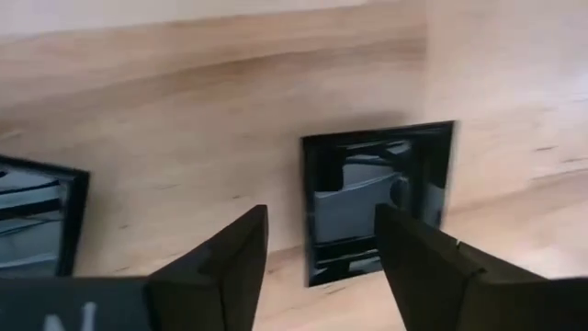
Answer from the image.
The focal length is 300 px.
<question>lateral/vertical alignment correction for the small glossy black square plate at 368,168
No need to be exact.</question>
<answer>right by 16mm / up by 18mm</answer>
<question>How much distance separates the camera from the small glossy black square plate at 368,168? No need to be exact.</question>
<answer>approximately 108mm</answer>
